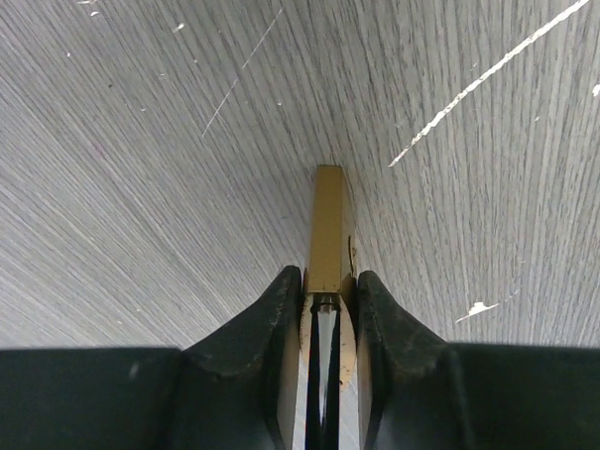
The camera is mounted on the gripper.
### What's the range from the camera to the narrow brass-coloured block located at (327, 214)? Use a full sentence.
From where the picture was taken, the narrow brass-coloured block located at (327, 214) is about 130 mm away.

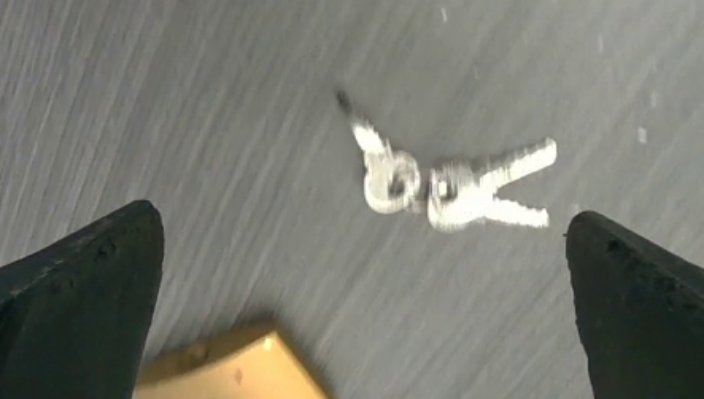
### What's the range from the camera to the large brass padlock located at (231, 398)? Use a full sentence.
From where the picture was taken, the large brass padlock located at (231, 398) is about 265 mm away.

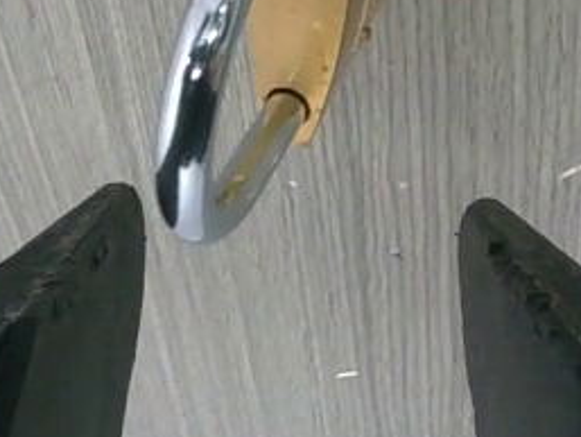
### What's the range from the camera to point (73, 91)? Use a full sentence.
From where the picture was taken, point (73, 91) is about 265 mm away.

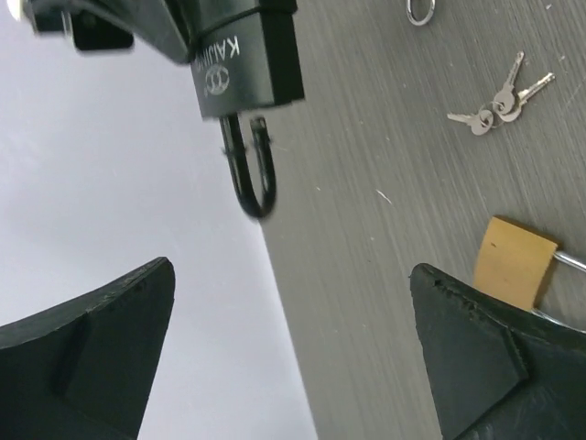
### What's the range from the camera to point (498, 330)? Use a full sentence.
From where the picture was taken, point (498, 330) is about 84 mm away.

